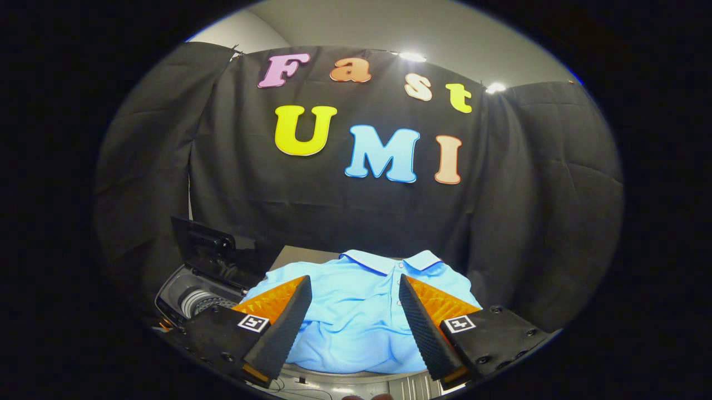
Range to the blue shirt @ (356, 317) in mm? No need to be exact. -> 165 mm.
From the camera's point of view, which is nearer: the surface at (327, 265) or the surface at (459, 210)? -> The surface at (327, 265).
Estimate how far the surface at (283, 194) lies from the blue shirt @ (356, 317) in the physical scene. [mm] No need to be exact. -> 817 mm.
camera to the surface at (450, 124) distance pls
[mm] No need to be exact. -> 794 mm.
What's the camera's distance to the surface at (489, 179) in mm? No need to be exact. -> 797 mm.
How far does the camera sit from the surface at (455, 150) in mm? No need to be exact. -> 822 mm.
Looking at this photo, what's the depth of the surface at (384, 114) in mm? No need to be exact. -> 788 mm.
Please tell me the depth of the surface at (283, 194) as seen from the camera. [mm] No need to be exact. -> 854 mm.
